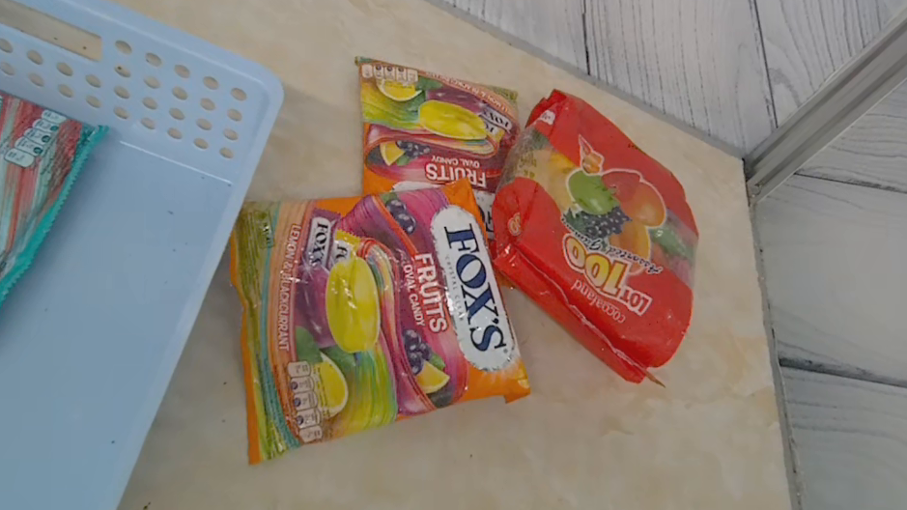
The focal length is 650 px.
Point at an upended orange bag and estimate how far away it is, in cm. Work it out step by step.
Position in the image: (596, 227)
Opposite edges: (508, 161), (691, 310)
Size in the image = sqrt((691 - 508)**2 + (310 - 161)**2) = 236 px
Real size ~ 14.6 cm
Depth = focal length * real size / size in the image = 650 * 14.6 / 236 = 40.2 cm
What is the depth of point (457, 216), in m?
0.394
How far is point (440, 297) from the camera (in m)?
0.371
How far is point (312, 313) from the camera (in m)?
0.352
